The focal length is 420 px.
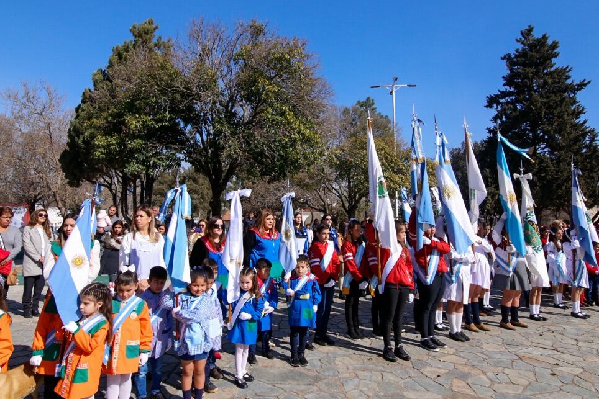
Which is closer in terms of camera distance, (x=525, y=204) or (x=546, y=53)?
(x=525, y=204)

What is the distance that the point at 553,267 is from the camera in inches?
345

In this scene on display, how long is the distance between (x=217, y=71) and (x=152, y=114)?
3.09 meters

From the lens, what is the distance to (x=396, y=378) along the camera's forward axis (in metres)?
5.02

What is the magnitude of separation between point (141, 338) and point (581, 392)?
183 inches

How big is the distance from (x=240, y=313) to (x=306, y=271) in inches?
50.3

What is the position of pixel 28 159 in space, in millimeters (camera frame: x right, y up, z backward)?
(-18866, 2776, -28535)

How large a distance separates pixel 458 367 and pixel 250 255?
10.1 feet

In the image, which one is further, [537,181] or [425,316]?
[537,181]

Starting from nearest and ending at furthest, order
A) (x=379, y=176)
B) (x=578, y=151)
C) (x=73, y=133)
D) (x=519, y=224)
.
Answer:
(x=379, y=176)
(x=519, y=224)
(x=73, y=133)
(x=578, y=151)

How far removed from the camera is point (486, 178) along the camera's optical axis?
3265cm

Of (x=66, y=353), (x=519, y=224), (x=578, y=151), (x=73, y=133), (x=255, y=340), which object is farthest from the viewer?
(x=578, y=151)

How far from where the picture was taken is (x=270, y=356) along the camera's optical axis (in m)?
5.70

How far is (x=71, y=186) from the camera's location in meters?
27.2

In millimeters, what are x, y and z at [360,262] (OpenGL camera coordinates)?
(939, -985, -6616)

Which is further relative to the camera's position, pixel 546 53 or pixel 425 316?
pixel 546 53

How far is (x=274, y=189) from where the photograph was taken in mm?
36378

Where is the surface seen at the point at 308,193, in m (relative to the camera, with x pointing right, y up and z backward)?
(0.72, 0.54, -34.97)

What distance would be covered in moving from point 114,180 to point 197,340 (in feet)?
108

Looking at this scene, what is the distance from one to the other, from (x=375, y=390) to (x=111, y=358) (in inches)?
108

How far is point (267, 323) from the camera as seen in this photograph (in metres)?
5.20

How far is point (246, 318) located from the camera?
4634 millimetres

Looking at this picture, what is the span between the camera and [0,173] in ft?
98.5
